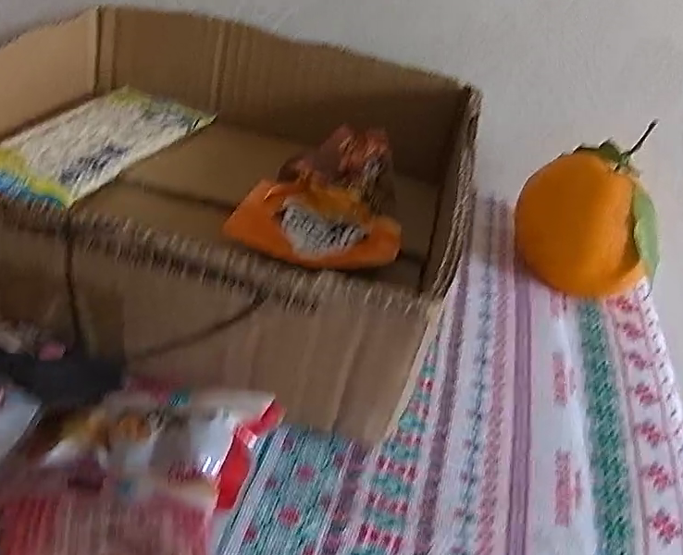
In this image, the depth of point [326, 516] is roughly 23.0 cm.
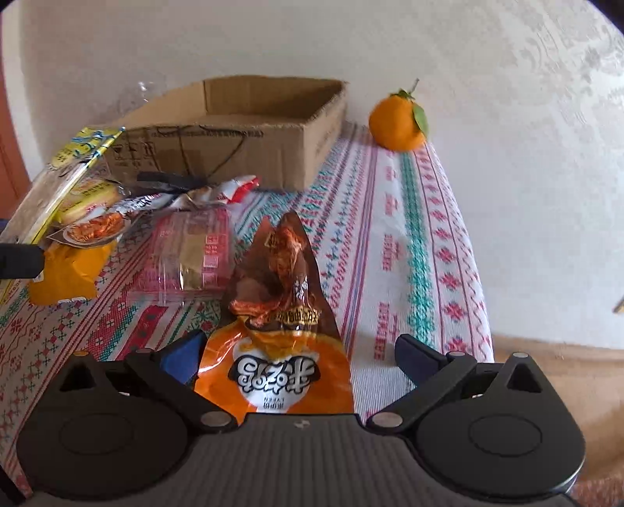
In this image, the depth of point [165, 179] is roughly 22.9 cm.
